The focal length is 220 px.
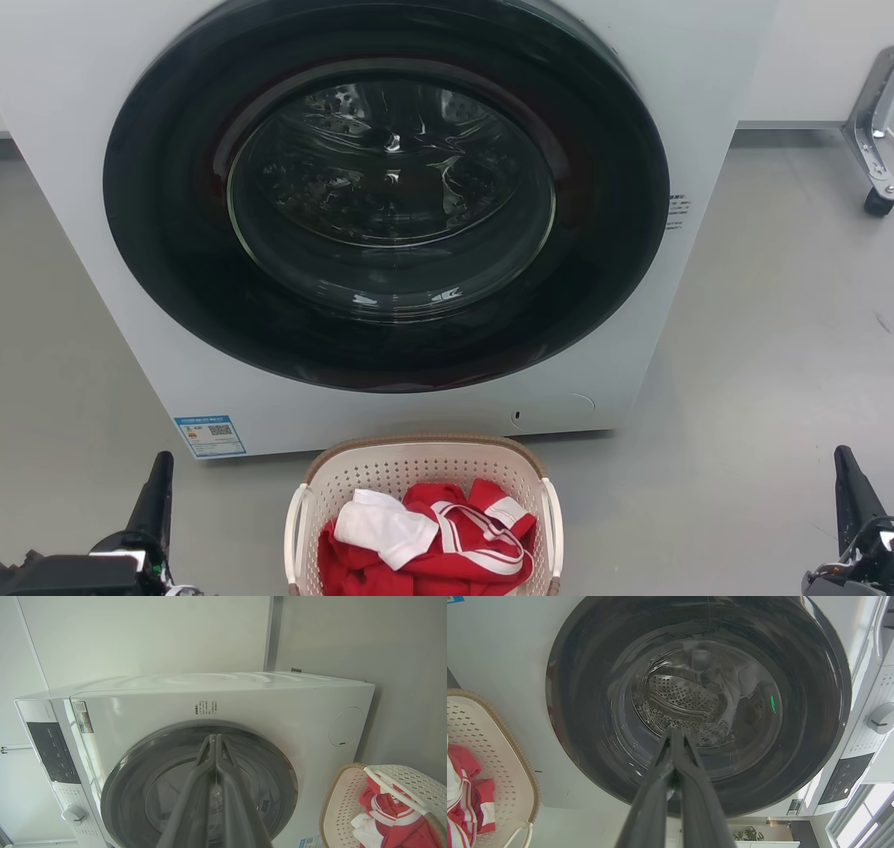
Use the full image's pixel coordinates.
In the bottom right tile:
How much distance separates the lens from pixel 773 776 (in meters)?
0.413

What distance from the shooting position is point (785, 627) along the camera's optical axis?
27.5 cm

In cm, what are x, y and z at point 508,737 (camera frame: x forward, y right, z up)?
(38.5, -29.2, -2.7)

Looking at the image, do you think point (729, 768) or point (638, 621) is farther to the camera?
point (729, 768)

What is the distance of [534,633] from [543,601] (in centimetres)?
5.4

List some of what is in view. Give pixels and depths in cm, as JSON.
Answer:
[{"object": "basket", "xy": [501, 752], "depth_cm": 40.2}]

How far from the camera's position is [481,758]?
0.407m

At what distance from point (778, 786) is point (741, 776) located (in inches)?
2.89

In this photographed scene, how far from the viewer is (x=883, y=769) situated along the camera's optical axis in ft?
1.526

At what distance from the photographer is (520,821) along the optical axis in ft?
1.408

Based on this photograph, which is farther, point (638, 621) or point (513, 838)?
point (513, 838)

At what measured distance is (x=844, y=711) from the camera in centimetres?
31.3

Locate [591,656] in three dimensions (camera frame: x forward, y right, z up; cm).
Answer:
(33.3, -12.1, 10.0)

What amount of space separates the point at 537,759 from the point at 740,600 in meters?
0.522

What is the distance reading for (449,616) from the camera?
1.110ft

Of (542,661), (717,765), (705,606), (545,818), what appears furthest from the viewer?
(545,818)

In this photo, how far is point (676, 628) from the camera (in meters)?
0.315

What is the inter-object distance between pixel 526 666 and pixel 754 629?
0.372m
